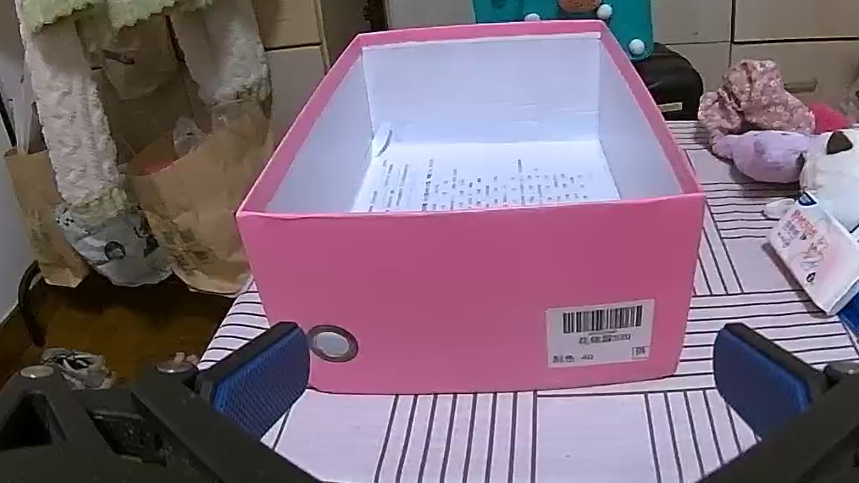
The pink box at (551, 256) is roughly 7.6 inches across.
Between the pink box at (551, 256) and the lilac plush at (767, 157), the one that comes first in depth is the pink box.
